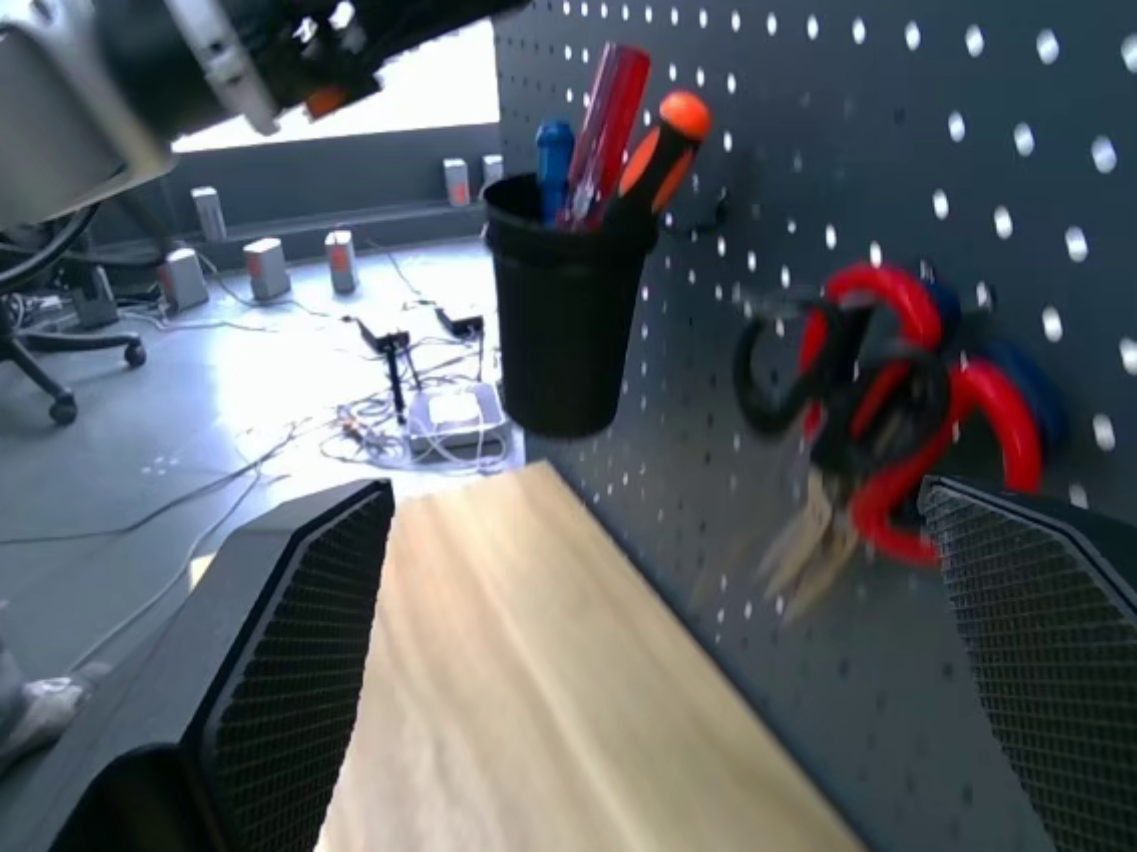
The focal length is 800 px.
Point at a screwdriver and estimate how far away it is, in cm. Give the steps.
Location: (660, 163)
Opposite edges: (629, 220), (697, 97)
Size in pixels = √((697 − 629)² + (220 − 97)²) = 141 px
True size ≈ 5.3 cm
Depth = focal length × true size / size in pixels = 800 × 5.3 / 141 = 30.1 cm
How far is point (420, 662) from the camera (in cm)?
49.4
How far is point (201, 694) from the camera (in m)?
0.060
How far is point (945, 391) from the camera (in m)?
0.217
